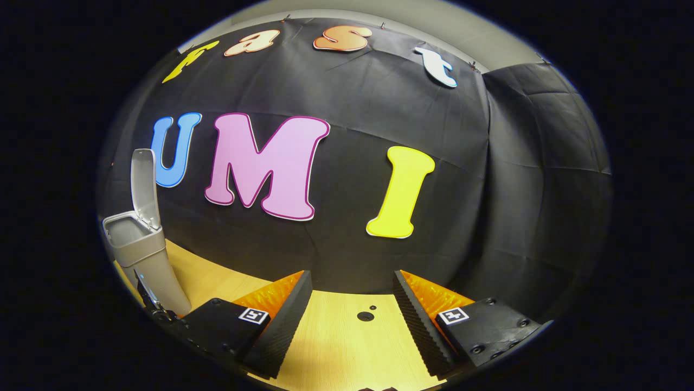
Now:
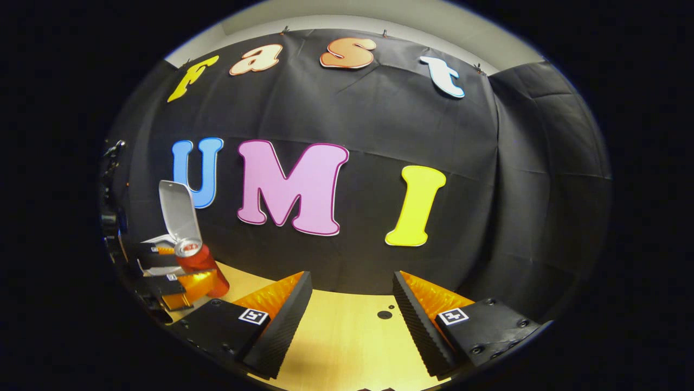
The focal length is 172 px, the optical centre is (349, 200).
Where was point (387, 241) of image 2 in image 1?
[368, 230]
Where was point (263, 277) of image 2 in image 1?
[231, 269]
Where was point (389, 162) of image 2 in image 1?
[374, 141]
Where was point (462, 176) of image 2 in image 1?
[452, 164]
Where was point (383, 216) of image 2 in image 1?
[364, 201]
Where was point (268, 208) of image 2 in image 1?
[236, 186]
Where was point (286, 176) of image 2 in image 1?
[259, 149]
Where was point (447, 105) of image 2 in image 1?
[438, 92]
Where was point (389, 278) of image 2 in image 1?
[370, 275]
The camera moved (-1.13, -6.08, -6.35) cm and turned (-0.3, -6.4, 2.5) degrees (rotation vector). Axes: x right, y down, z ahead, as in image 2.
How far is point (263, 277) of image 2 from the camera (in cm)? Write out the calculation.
Match in image 1: (231, 269)
Lens distortion: too large to triangulate
Depth by eye ≈ 61.9 cm
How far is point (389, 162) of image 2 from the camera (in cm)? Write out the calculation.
Match in image 1: (374, 141)
Lens distortion: too large to triangulate
Depth by eye ≈ 49.5 cm
